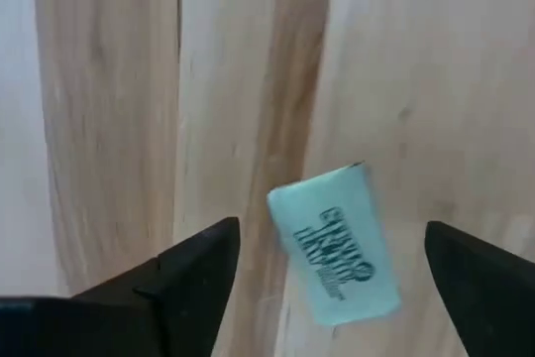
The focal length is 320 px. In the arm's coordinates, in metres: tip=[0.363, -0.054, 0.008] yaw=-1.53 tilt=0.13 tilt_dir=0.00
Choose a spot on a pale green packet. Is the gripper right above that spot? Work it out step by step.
Pale green packet: pixel (335, 246)
Where the gripper would land: (333, 215)
Offset right in the image ≈ 0.001 m
Offset up in the image ≈ -0.014 m
Image right, in the arm's axes = (cos(yaw), sin(yaw)) = (cos(-1.53), sin(-1.53)) = (0.041, -0.999)
Image up, in the arm's axes = (-sin(yaw), cos(yaw)) = (0.999, 0.041)
Move = offset right × image right + offset up × image up = 0.001 × (0.041, -0.999) + (-0.014) × (0.999, 0.041) = (-0.014, -0.002) m
Goal = tip + move = (0.363, -0.054) + (-0.014, -0.002) = (0.349, -0.056) m
Distance to move = √((-0.014)² + (-0.002)²) = 0.014 m
Lined up (within 0.02 m)? 0.014 < 0.02, so yes
